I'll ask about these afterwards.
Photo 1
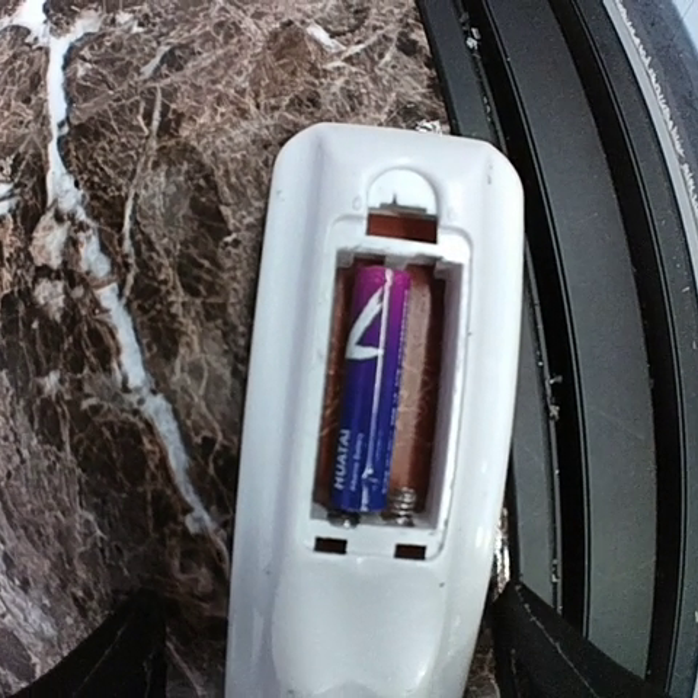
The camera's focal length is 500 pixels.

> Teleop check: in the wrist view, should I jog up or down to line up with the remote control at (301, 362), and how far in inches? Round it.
up 2 inches
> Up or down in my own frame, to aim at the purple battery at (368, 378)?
up
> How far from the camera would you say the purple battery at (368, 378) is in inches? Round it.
3 inches
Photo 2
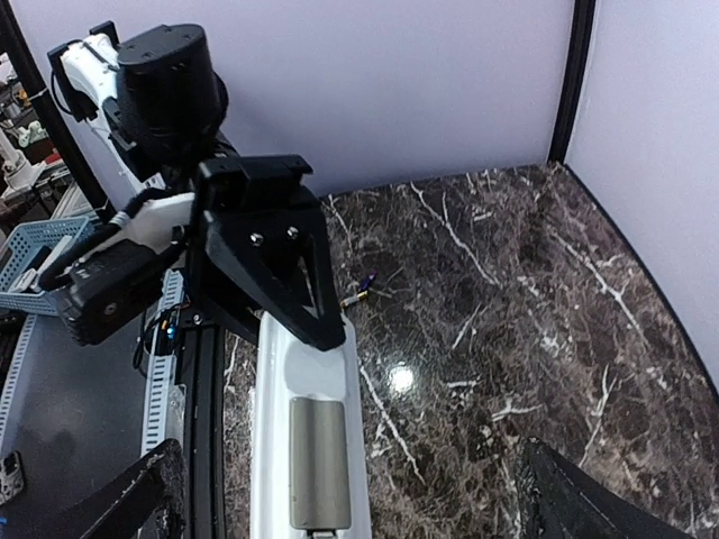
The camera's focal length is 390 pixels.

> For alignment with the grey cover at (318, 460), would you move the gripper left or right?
left
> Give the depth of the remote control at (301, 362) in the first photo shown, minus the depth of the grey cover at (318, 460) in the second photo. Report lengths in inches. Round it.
-2 inches
